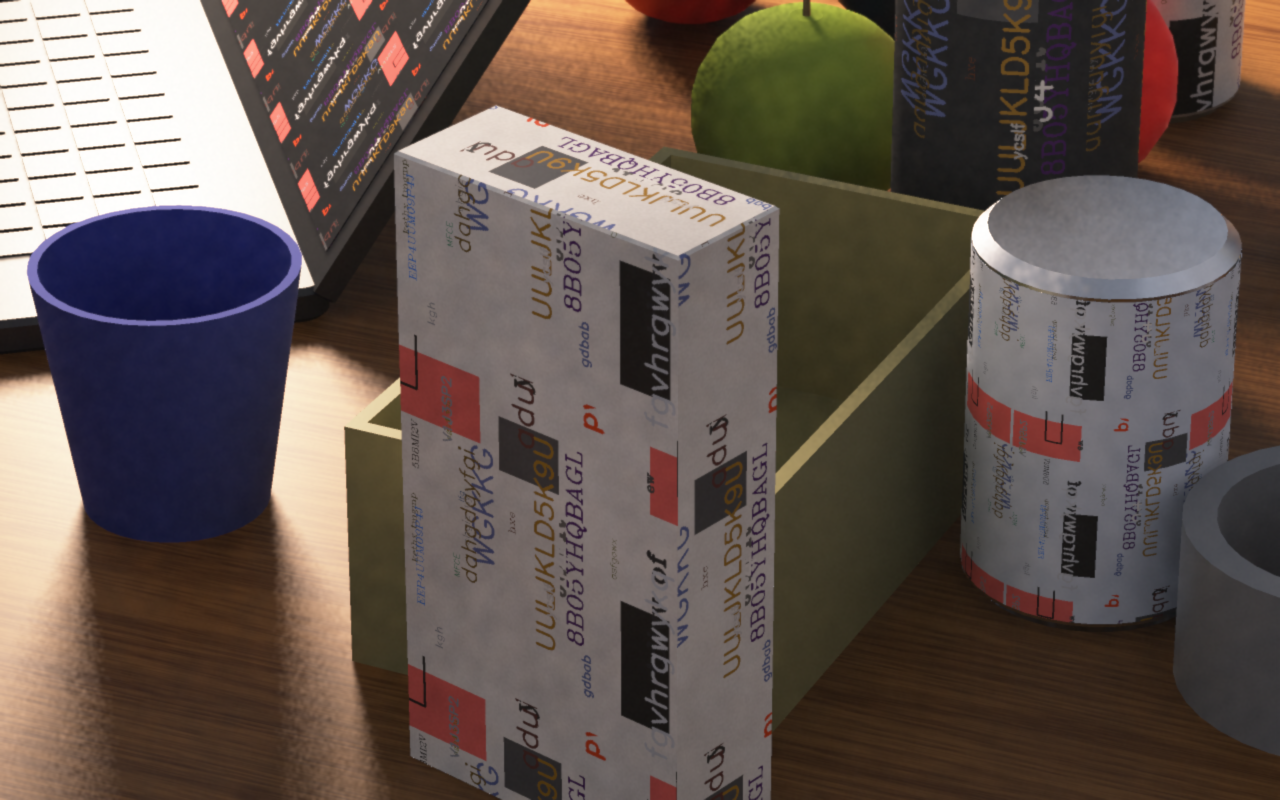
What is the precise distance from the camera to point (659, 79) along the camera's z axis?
1643mm

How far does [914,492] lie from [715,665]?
164mm

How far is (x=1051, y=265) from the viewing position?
4.140 ft

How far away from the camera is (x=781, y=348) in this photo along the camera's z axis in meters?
1.424

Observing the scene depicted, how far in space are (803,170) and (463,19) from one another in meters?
0.125

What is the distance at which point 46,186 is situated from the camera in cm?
153.5

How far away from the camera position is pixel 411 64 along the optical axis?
4.852 ft

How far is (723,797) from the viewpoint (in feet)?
3.931

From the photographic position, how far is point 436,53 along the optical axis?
1465mm

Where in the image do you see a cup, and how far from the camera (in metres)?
(169,385), 1.318 metres

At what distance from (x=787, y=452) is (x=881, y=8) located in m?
0.292

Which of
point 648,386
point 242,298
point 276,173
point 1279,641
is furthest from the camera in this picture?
point 276,173

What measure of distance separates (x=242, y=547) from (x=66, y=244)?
10.2 centimetres

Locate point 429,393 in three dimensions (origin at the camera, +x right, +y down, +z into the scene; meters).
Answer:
(-0.054, -0.002, 1.189)

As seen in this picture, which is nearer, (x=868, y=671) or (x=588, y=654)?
(x=588, y=654)

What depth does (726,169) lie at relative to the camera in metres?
1.405

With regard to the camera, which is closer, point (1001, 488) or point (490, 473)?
point (490, 473)

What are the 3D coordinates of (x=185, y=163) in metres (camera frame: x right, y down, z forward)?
(-0.151, -0.079, 1.553)
